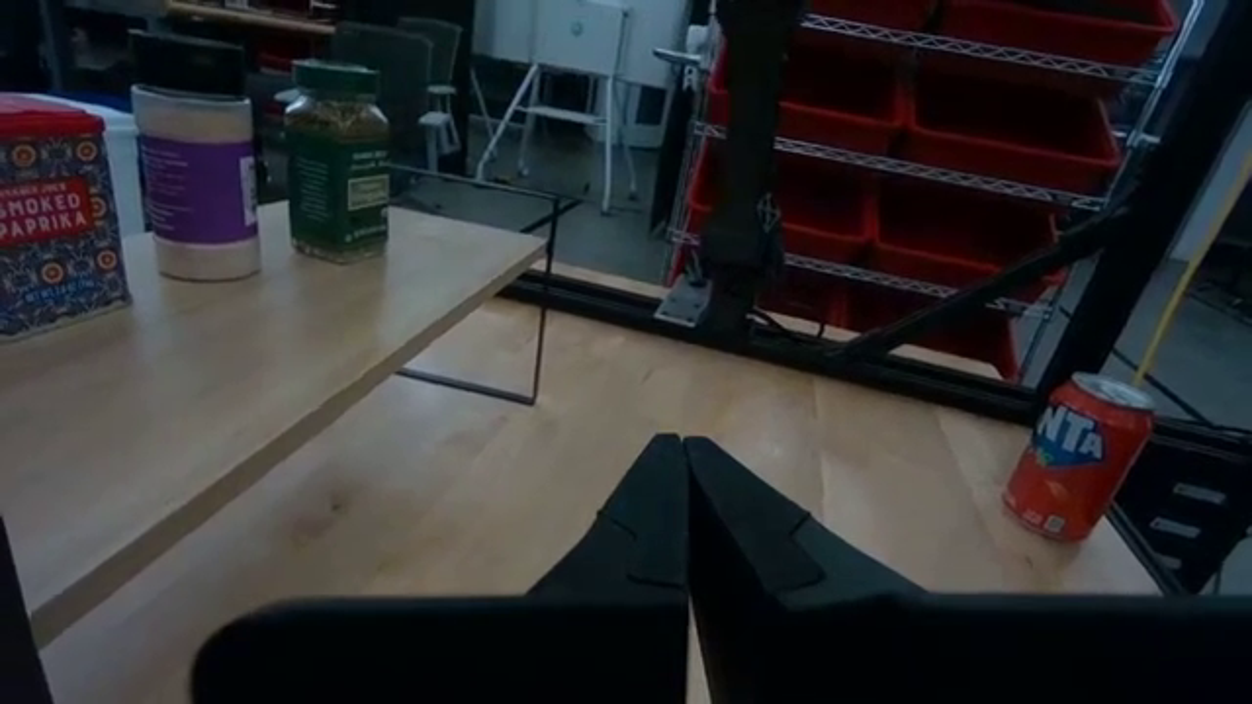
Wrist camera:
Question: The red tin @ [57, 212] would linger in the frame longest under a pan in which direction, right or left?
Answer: Left.

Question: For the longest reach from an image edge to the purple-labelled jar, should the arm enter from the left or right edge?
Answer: Right.

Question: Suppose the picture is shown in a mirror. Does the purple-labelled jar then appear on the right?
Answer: Yes.

